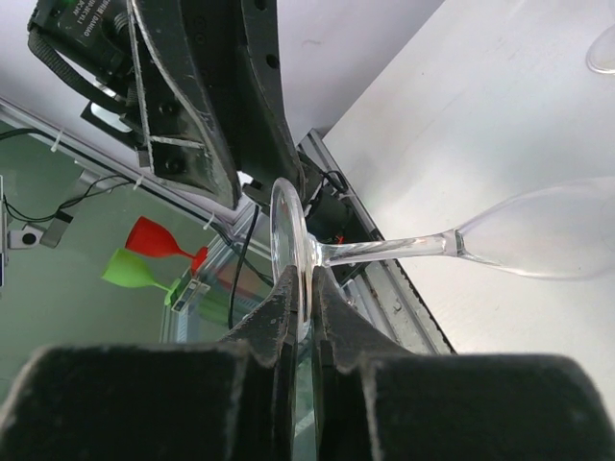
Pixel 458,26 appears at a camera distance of 57.4 cm.
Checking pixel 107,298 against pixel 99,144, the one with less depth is pixel 99,144.
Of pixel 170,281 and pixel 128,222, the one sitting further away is pixel 170,281.
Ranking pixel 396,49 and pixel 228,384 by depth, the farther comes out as pixel 396,49.
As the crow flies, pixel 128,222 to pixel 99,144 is 18.9 cm.
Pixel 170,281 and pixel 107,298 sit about 14.6 cm from each other.
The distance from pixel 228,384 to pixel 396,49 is 80.6 cm.
